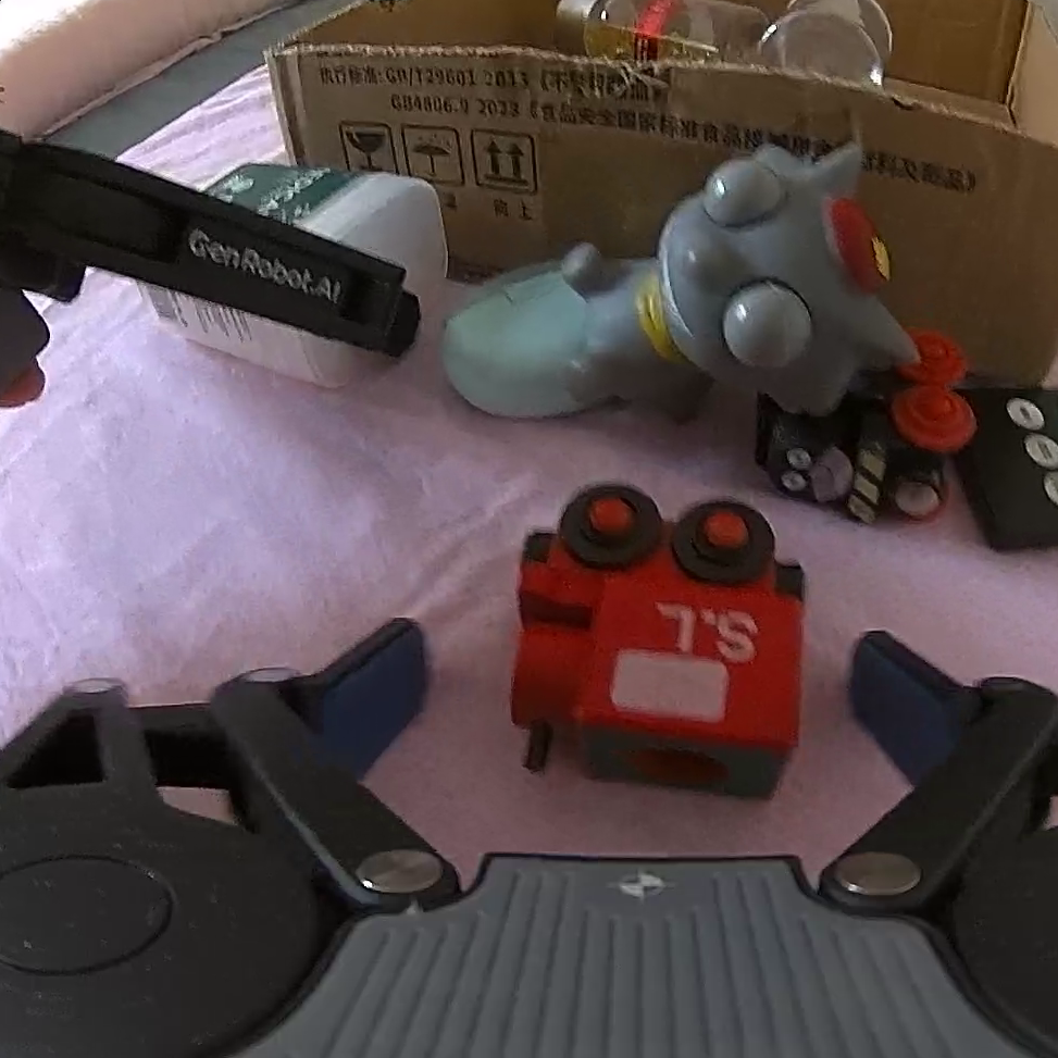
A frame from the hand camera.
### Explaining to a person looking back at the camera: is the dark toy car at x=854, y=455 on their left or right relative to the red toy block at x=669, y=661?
left

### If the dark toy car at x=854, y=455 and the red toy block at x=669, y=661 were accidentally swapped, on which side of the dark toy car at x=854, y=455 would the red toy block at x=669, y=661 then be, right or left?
right

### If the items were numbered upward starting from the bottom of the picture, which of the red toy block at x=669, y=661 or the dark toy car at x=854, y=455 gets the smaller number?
the red toy block

